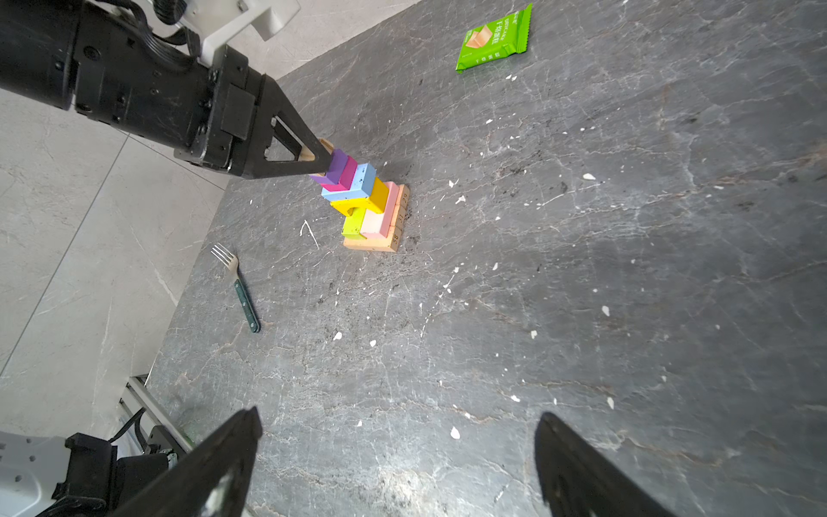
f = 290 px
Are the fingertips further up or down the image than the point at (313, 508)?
Up.
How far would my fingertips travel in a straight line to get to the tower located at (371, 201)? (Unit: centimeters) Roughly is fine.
23 cm.
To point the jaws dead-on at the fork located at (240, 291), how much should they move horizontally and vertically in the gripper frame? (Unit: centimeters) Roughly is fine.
Left by 25 cm, down by 17 cm.
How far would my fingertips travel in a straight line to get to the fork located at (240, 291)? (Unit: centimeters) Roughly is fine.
45 cm.
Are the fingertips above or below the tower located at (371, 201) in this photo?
Below.
